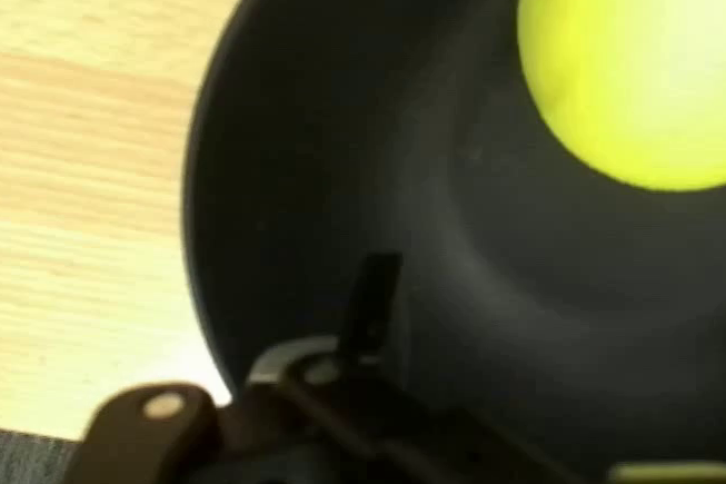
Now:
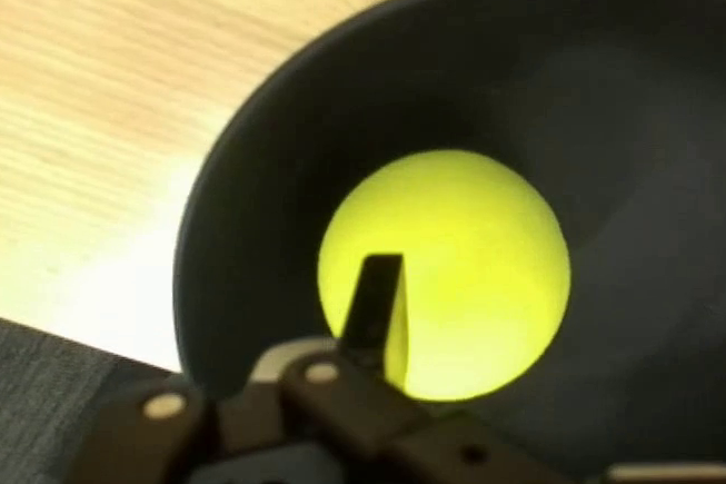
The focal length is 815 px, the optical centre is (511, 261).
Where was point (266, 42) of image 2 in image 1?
hidden
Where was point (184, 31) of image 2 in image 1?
[165, 121]
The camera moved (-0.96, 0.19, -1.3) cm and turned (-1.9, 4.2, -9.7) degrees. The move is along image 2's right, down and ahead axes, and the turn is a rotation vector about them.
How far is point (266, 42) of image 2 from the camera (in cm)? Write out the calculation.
Match in image 1: hidden, so can't triangulate
Depth ≈ 20.7 cm
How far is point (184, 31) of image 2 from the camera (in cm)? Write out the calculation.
Match in image 1: (165, 121)
Lens distortion: small
Corrected for the turn = (165, 121) rotated by (1.9, -4.2, 9.7) degrees = (122, 24)
Parallax in x = 122 − 184 = -62 px
Pixels from centre = 122 − 511 = -389 px
Depth = (focal length × move right − pixels from centre × move ahead) ÷ parallax = (815 × (-0.96) − (-389) × (-1.3)) ÷ (-62) = (-782.4 − 505.7) ÷ (-62) = -1288.1 ÷ (-62) = 20.8 cm
